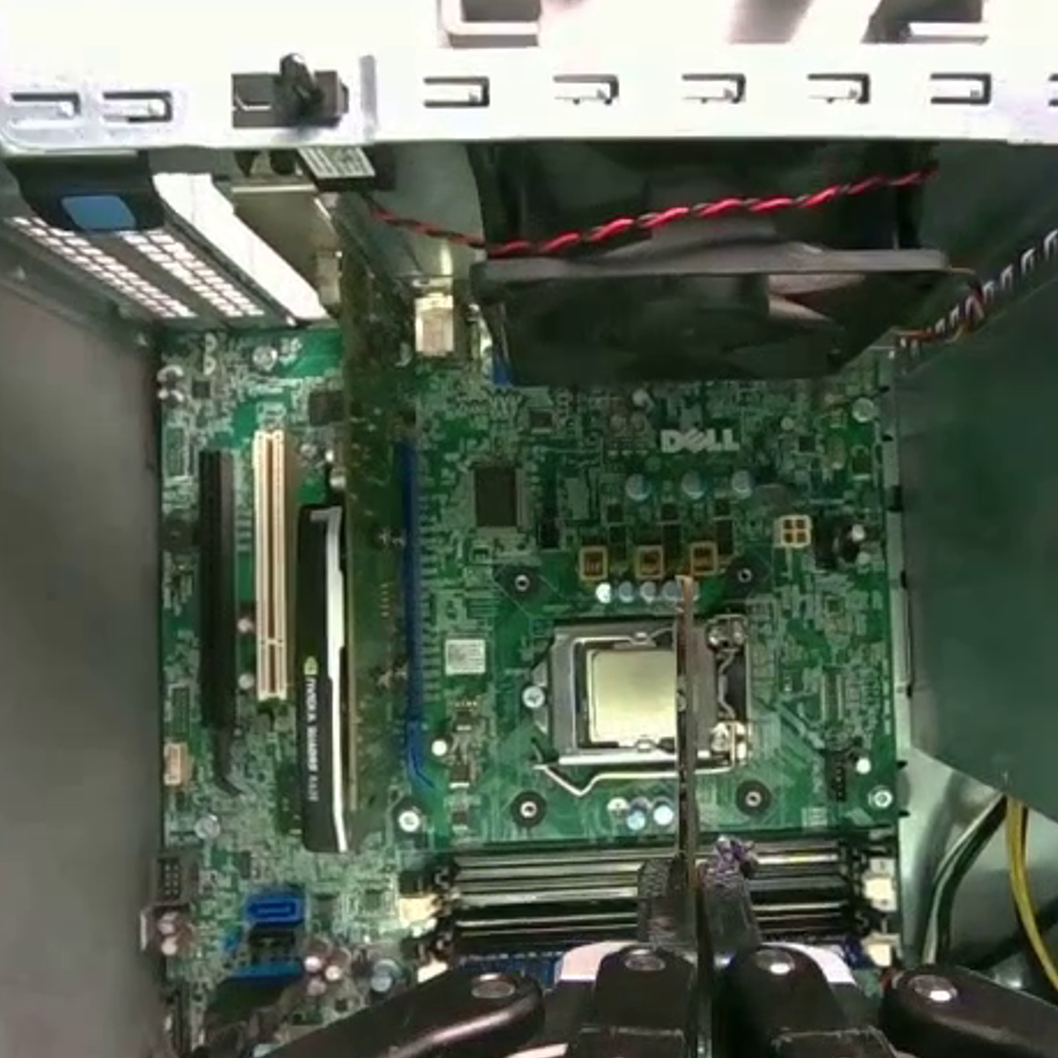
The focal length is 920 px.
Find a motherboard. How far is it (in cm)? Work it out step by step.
Position in the image: (430, 562)
Edge pixels: (165, 662), (888, 662)
Apparent size = 888 − 165 = 723 px
True size ≈ 24.2 cm
Depth = focal length × true size ÷ apparent size = 920 × 24.2 ÷ 723 = 30.8 cm
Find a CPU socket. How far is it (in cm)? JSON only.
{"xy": [608, 675], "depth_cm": 30.3}
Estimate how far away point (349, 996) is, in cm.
29.7
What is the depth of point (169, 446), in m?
0.305
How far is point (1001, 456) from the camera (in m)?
0.242
